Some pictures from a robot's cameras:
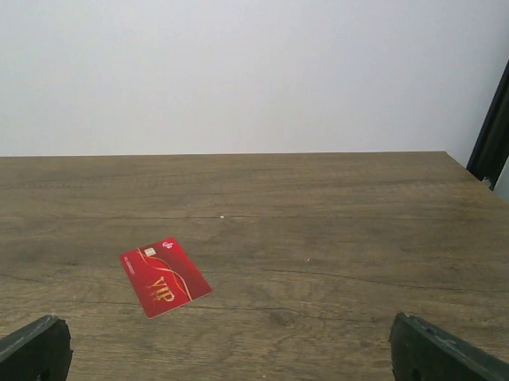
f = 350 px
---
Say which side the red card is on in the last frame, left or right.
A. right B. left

B

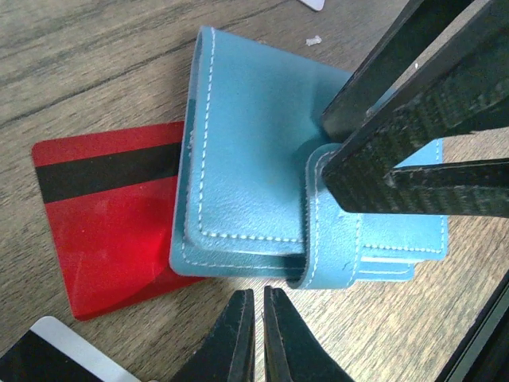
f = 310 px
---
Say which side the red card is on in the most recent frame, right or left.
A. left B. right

A

